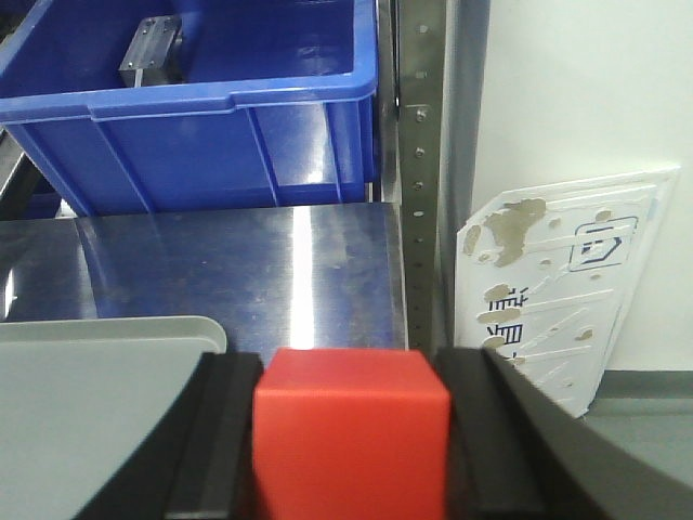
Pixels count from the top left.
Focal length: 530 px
Question: Estimate depth: pixel (95, 226). Answer in metres. A rough figure will do.
Answer: The camera is 0.56 meters from pixel (95, 226).

Question: Find the depth of pixel (338, 419). Answer in metres. A rough figure will do.
Answer: Approximately 0.09 meters.

Question: Based on this photo, what's the distance between pixel (338, 419) and pixel (468, 116)? Answer in metres. A rough figure will do.
Answer: I get 0.72 meters.

Question: Checking: how far is pixel (468, 116) from my camera right now? Answer in metres. A rough figure will do.
Answer: Roughly 0.76 meters.

Question: Depth of pixel (589, 85) minus depth of pixel (152, 337)? Answer in metres. A rough figure will do.
Answer: 0.26 meters, approximately.

Question: How far is pixel (318, 313) from me, looking through this camera? Answer in metres. A rough figure will do.
Answer: 0.44 meters from the camera.

Question: Using depth, how far is pixel (95, 226) from pixel (199, 417)? Answer in metres. A rough figure will do.
Answer: Close to 0.53 meters.

Question: What's the distance between pixel (318, 313) and pixel (589, 85)? Answer in metres. A rough figure will do.
Answer: ~0.49 meters

